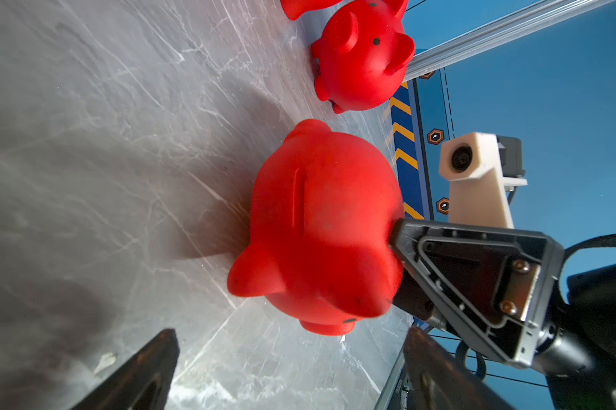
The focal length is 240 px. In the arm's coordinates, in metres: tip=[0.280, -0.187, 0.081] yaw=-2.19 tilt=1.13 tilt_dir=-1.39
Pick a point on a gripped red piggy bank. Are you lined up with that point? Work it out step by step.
Gripped red piggy bank: pixel (318, 260)
Going straight down, the gripper lands at: (192, 321)
Error right in the picture: about 0.021 m
Error up in the picture: about 0.031 m
Picture right, in the arm's axes = (cos(yaw), sin(yaw)) = (cos(-2.19), sin(-2.19)) = (-0.580, -0.814)
Picture up, in the arm's axes = (-sin(yaw), cos(yaw)) = (0.814, -0.580)
Move = error right * picture right + error up * picture up = 0.021 * (-0.580, -0.814) + 0.031 * (0.814, -0.580) = (0.013, -0.035) m
Goal = tip + move = (0.280, -0.187) + (0.013, -0.035) = (0.293, -0.222) m
Distance to move = sqrt(0.013^2 + (-0.035)^2) = 0.037 m
Lined up (within 0.02 m)? 0.037 >= 0.02, so no
